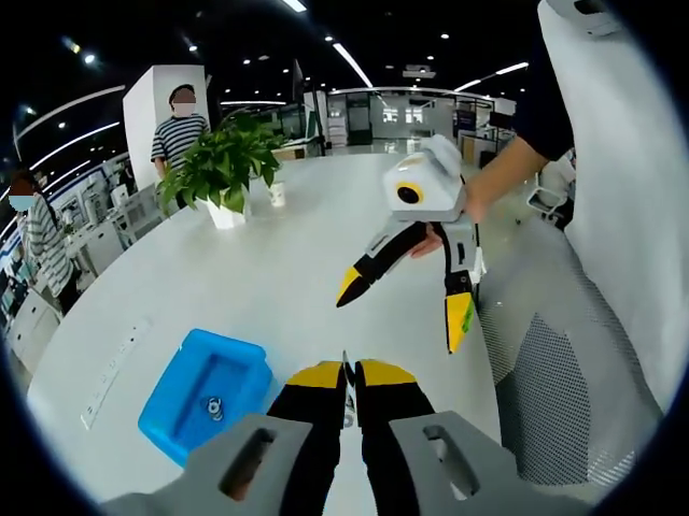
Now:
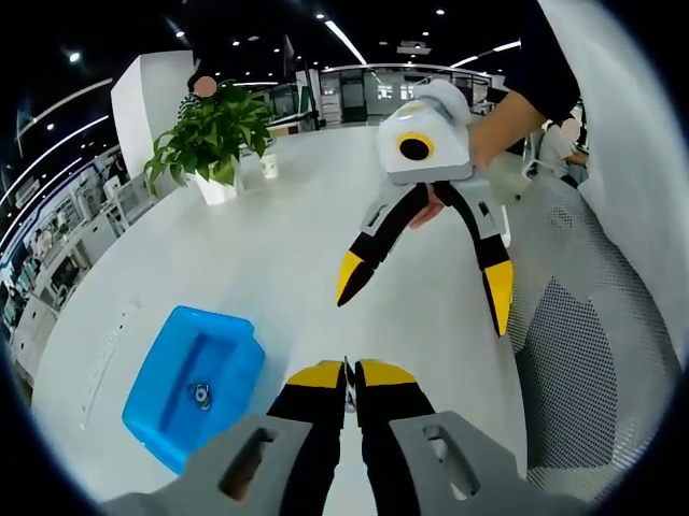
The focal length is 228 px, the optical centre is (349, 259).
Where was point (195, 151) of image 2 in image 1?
[207, 177]
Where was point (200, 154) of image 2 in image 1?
[212, 181]
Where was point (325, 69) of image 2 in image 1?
[332, 91]
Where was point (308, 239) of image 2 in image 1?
[313, 271]
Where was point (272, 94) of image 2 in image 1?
[280, 113]
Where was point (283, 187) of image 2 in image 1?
[290, 216]
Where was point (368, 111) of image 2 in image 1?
[374, 134]
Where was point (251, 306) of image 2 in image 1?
[260, 332]
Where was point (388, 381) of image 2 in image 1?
on the gripper
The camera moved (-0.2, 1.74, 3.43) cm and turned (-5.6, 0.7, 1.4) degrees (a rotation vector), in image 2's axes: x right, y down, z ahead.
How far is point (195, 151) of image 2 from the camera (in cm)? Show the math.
In image 1: (207, 177)
Lens distortion: too large to triangulate
Depth by eye ≈ 41.2 cm
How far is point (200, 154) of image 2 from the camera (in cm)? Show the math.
In image 1: (212, 181)
Lens distortion: too large to triangulate
Depth by eye ≈ 42.2 cm
